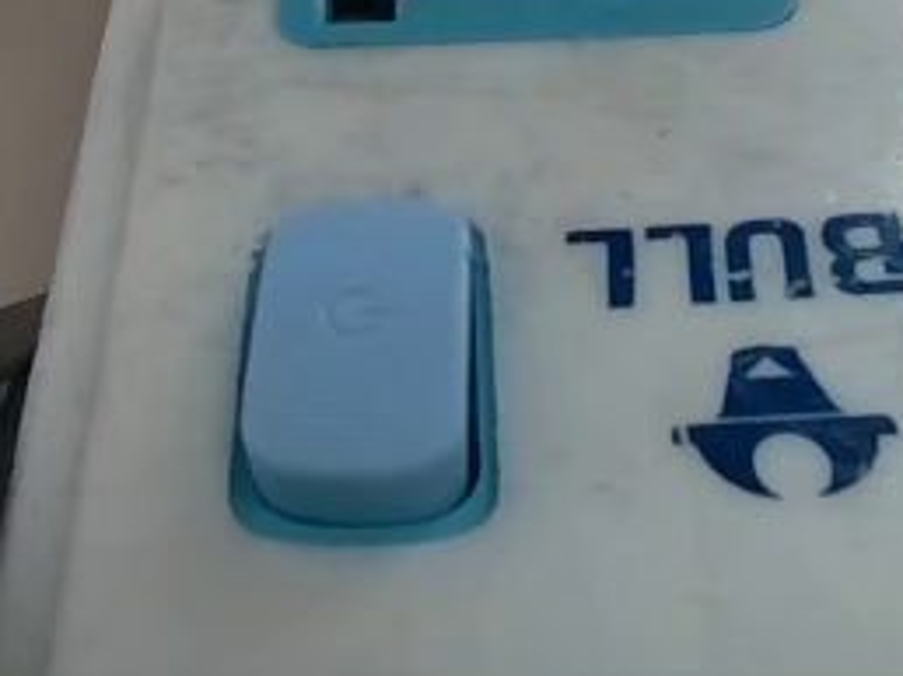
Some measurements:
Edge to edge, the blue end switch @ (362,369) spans 12 millimeters.
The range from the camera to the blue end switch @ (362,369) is 65 millimeters.
